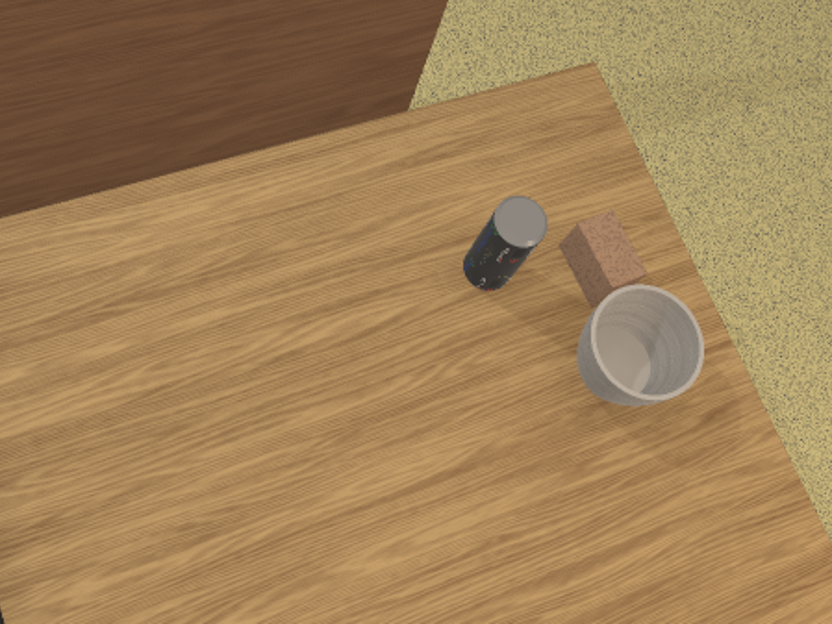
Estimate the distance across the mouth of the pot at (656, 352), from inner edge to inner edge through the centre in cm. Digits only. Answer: 11
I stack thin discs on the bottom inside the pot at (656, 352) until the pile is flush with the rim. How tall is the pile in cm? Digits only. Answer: 8
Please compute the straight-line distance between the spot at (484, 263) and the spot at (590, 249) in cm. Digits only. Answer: 12
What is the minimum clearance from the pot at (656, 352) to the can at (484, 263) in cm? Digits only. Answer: 8
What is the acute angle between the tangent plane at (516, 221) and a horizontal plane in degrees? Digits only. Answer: 0
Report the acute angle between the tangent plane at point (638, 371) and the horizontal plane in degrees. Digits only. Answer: 1
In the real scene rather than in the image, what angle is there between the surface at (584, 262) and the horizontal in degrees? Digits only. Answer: 90
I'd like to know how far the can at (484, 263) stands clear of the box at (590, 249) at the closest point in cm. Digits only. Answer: 6
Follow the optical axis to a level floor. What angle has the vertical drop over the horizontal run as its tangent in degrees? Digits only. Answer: 69
